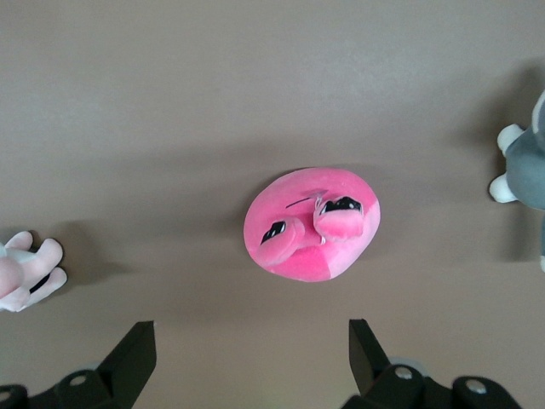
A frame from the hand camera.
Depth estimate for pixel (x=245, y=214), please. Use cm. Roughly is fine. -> 53 cm
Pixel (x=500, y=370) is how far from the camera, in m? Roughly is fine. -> 0.57 m
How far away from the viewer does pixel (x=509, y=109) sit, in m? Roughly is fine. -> 0.45 m
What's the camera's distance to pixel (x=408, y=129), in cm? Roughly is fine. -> 47 cm
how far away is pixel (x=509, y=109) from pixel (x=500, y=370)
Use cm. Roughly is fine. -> 44 cm
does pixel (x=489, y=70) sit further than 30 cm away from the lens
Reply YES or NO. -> YES
